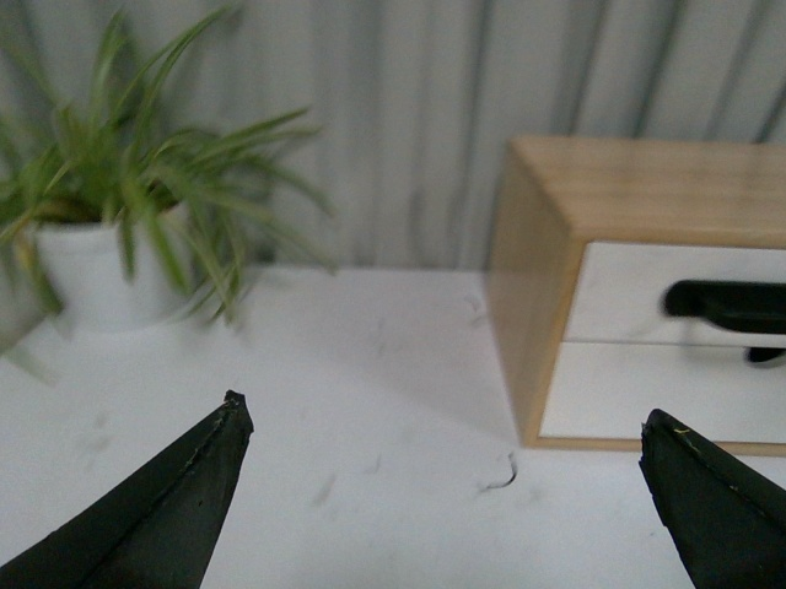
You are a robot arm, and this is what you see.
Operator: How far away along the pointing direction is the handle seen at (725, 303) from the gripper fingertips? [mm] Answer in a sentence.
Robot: Along the tool axis, the handle seen at (725, 303) sits beyond the tool tip by 202 mm.
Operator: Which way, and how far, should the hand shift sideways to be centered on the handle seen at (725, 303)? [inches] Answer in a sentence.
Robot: Lining my fingers up with the handle seen at (725, 303) takes a sideways move of 8.4 in right.
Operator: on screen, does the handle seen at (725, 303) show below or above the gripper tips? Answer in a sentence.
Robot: The handle seen at (725, 303) appears above the gripper tips in the photo.
